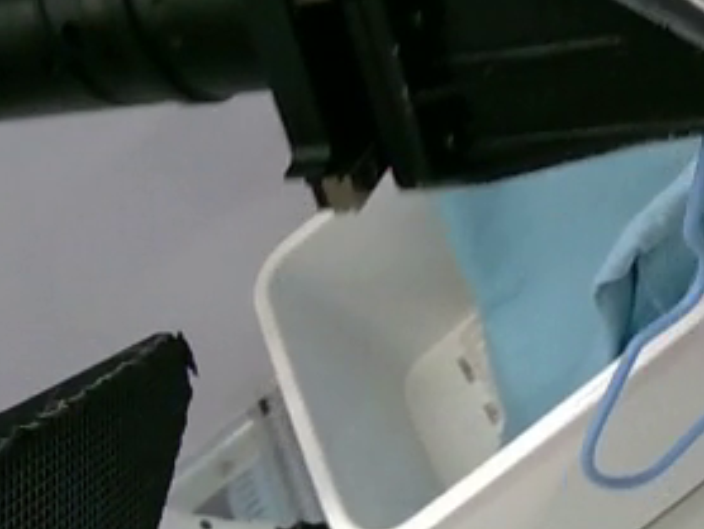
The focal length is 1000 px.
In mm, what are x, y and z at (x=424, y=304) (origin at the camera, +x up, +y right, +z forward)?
(-30, 55, 742)

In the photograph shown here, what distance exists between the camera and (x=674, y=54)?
203 mm

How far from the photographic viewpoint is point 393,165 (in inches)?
8.90

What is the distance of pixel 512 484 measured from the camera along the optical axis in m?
0.483

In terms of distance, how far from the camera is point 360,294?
720 mm

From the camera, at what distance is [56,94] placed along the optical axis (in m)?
0.254

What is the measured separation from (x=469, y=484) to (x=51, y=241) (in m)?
0.404

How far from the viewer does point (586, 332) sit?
57.0cm

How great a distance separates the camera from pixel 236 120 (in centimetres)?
73.1

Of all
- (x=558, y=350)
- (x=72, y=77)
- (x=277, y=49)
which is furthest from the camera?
(x=558, y=350)

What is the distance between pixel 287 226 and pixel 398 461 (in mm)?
233

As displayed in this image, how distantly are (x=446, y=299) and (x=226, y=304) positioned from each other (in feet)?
0.607

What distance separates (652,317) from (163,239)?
41.0 centimetres

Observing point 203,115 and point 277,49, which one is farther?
point 203,115

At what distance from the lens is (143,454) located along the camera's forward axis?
5.47 inches

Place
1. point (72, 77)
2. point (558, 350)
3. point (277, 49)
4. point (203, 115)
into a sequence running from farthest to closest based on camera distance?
1. point (203, 115)
2. point (558, 350)
3. point (72, 77)
4. point (277, 49)

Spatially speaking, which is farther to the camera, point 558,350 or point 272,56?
point 558,350

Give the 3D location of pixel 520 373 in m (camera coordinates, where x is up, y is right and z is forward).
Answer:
(-0.067, 0.104, 0.607)

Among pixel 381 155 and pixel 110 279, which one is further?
pixel 110 279

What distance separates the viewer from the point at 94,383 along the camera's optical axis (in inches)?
5.01

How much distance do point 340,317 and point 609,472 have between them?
0.837 ft

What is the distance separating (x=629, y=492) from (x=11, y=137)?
1.518 ft

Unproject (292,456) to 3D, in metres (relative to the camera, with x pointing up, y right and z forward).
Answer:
(-0.153, -0.045, 0.818)
